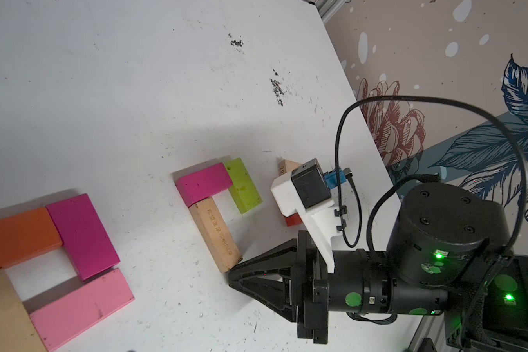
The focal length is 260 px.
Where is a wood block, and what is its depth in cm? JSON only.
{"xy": [207, 216], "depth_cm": 28.1}
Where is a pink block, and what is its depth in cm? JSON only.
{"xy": [87, 242], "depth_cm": 20.7}
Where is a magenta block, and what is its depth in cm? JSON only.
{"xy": [202, 184], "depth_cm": 28.8}
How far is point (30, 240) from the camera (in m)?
0.187
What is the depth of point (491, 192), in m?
0.542
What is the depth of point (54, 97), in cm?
23.5
